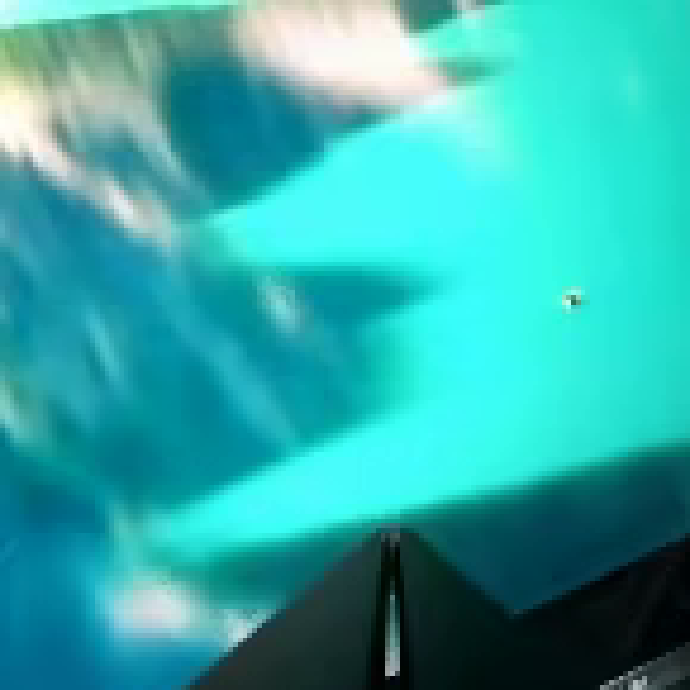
> Give the 3D distance separating the point at <16, 430> and the point at <487, 168>. In centimetres, please.
18.9
> Are the camera and the point at <59, 625> separated by more than 20 centimeters? Yes or no?
yes
> What is the Euclidean distance between the point at <449, 454> and the point at <606, 392>? In centimetres, please.
6.9
> Quick one: depth of the point at <449, 454>? In centimetres, please.
41.1
> I need to know: is the point at <16, 430> nearer the camera than the point at <616, 16> is? Yes or no?
yes
> Are the camera and the point at <487, 168> separated by more than 80 centimeters? Yes or no?
no
